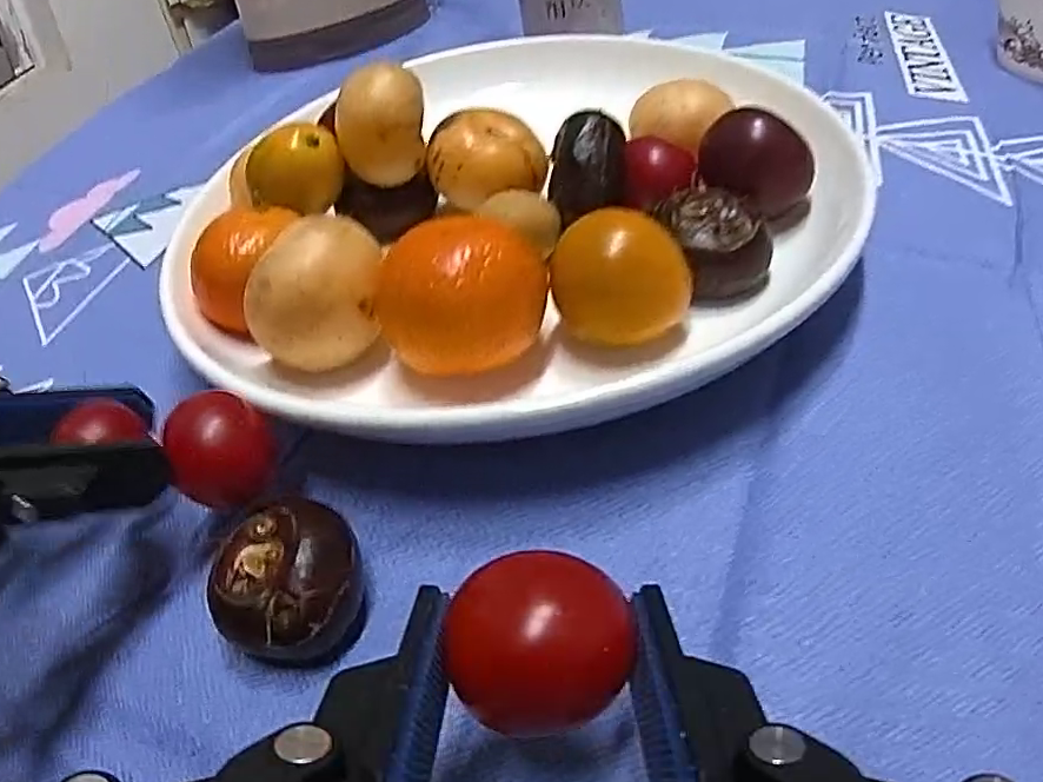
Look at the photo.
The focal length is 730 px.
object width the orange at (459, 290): 4.5 centimetres.
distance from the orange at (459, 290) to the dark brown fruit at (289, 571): 8.1 centimetres.
